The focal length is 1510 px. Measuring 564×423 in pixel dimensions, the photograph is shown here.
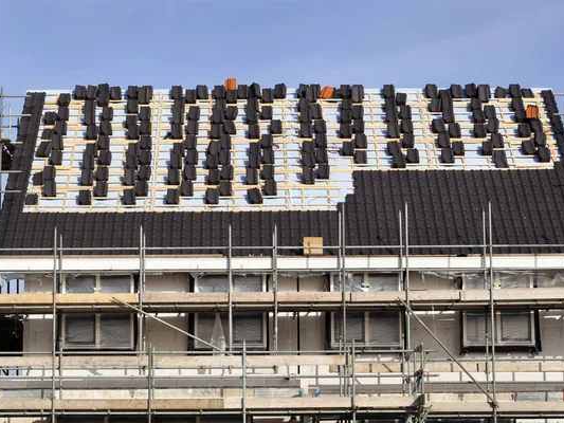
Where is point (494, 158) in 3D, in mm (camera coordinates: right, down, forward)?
(6661, -1674, 47108)

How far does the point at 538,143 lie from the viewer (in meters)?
47.4

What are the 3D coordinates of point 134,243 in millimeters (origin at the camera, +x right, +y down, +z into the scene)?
(-4280, 939, 43845)

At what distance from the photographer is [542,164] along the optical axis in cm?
4679

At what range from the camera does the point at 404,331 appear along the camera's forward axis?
43.2 meters

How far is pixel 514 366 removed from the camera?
4077cm

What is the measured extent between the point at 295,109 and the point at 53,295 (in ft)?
38.8

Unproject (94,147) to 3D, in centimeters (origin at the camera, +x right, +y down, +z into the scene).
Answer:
(-588, -201, 4729)

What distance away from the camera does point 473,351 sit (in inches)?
1688

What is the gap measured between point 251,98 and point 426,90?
584 cm

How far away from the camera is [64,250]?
140ft

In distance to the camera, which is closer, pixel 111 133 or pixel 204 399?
pixel 204 399

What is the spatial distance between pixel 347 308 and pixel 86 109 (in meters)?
11.9

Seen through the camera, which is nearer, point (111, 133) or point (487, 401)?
point (487, 401)

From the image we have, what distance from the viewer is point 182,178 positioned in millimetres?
46336

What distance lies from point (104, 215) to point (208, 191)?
3.25 m

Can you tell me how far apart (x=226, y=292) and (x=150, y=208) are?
14.5ft

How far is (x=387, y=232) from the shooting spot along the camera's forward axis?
4426 centimetres

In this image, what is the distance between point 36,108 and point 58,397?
12066mm

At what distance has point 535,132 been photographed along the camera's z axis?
47.9m

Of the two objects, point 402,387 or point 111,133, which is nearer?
point 402,387
